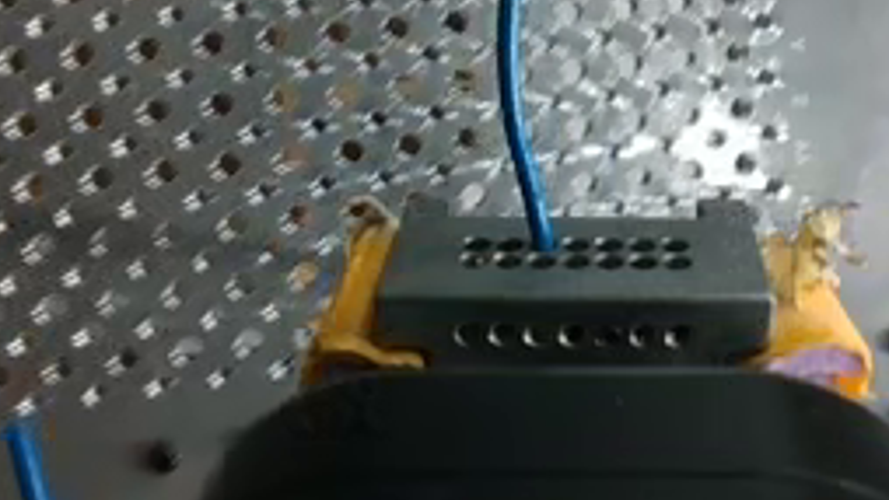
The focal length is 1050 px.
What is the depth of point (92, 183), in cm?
34.5
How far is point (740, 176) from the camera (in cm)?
38.3
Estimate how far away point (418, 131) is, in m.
0.360
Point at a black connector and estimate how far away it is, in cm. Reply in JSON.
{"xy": [568, 312], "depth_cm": 11.6}
